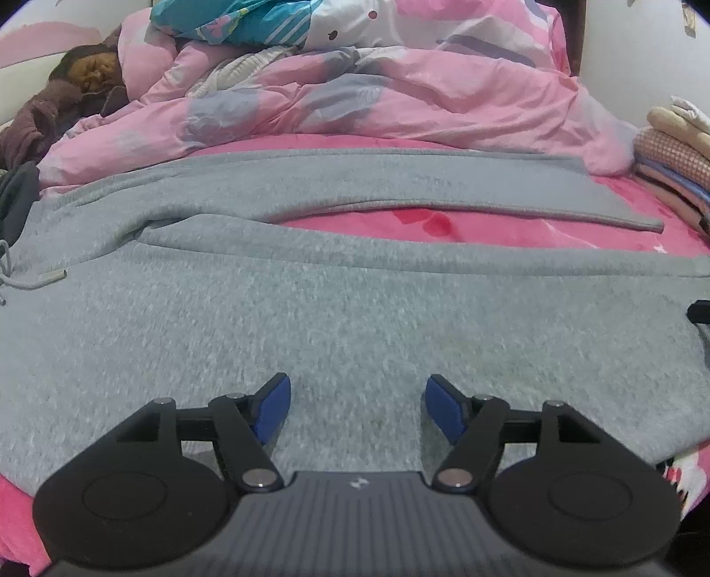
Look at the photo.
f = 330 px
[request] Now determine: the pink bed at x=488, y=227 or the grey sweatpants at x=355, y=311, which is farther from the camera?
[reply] the pink bed
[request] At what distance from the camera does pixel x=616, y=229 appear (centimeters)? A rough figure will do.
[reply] 33 cm
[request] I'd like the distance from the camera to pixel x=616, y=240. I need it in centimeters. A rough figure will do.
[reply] 31 cm
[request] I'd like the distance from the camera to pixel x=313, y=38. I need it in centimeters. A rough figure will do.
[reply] 51 cm
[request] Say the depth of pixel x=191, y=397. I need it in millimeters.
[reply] 151 mm
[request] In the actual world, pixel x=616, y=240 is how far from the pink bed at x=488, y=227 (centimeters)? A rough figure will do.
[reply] 19 cm
